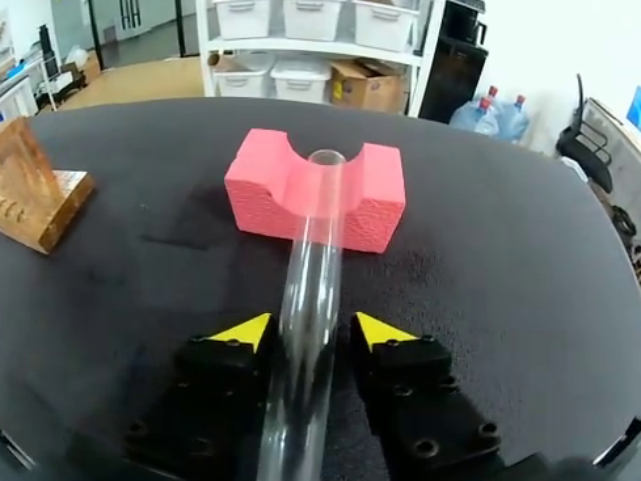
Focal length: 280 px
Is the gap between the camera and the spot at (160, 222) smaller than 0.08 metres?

No

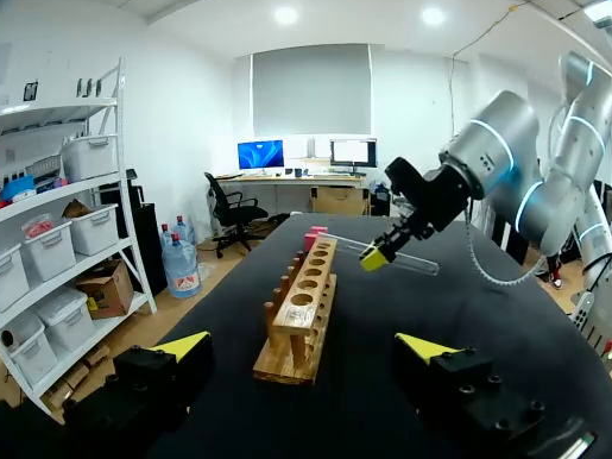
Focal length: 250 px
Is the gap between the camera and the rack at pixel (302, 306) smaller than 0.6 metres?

Yes

